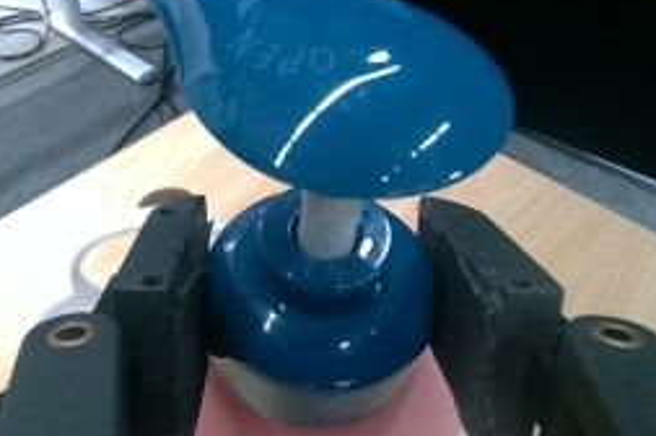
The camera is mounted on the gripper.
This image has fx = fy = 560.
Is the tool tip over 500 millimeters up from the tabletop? no
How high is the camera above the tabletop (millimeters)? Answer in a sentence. The lens's height over the tabletop is 321 millimeters.
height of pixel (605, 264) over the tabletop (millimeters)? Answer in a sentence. Measured up from the tabletop, pixel (605, 264) is at 0 millimeters.
